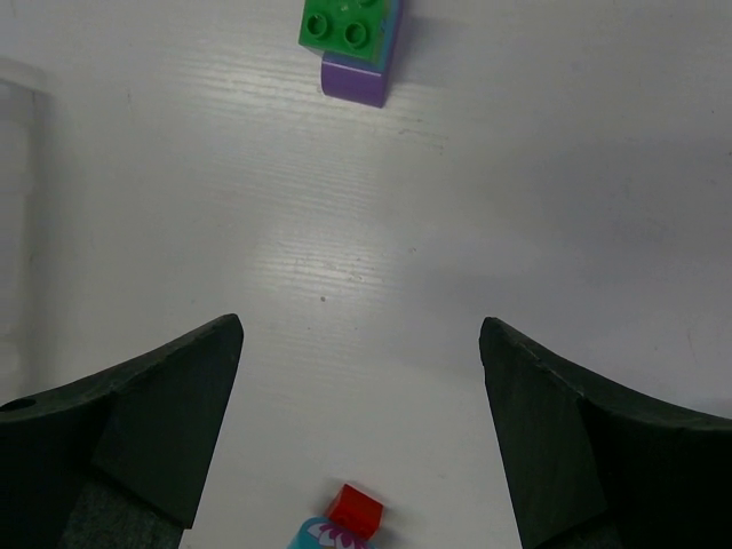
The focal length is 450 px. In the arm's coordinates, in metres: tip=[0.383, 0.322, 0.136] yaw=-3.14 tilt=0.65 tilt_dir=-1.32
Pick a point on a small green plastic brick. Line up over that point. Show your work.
Small green plastic brick: pixel (344, 28)
Where the gripper would land: (404, 254)
Error right in the picture ≈ -0.017 m
Error up in the picture ≈ 0.104 m
Picture right, in the arm's axes = (cos(yaw), sin(yaw)) = (cos(-3.14), sin(-3.14)) = (-1.000, -0.002)
Picture up, in the arm's axes = (-sin(yaw), cos(yaw)) = (0.002, -1.000)
Move = error right × picture right + error up × picture up = -0.017 × (-1.000, -0.002) + 0.104 × (0.002, -1.000) = (0.017, -0.104) m
New position = tip + move = (0.383, 0.322) + (0.017, -0.104) = (0.400, 0.218) m
Length of the move = √(0.017² + (-0.104)²) = 0.105 m
Lined up to begin with (within 0.02 m)? 0.105 ≥ 0.02, so no
